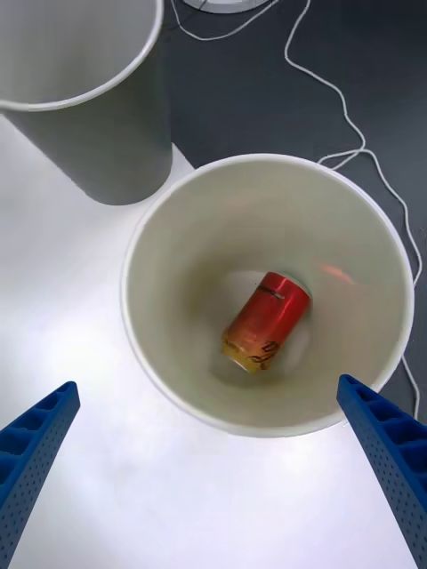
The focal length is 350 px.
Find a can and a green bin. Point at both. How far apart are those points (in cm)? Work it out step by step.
Can: at (266, 322), depth ≈ 40.8 cm
Green bin: at (268, 410), depth ≈ 28.2 cm
Offset in the image plane ≈ 6.2 cm
Depth offset = 40.8 - 28.2 = 12.6 cm
Straight-line distance = √(offset in the image plane² + depth offset²) = √(6.2² + 12.6²) = 14.0 cm
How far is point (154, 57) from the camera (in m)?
0.329
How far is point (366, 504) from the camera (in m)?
0.415
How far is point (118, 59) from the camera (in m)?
0.421
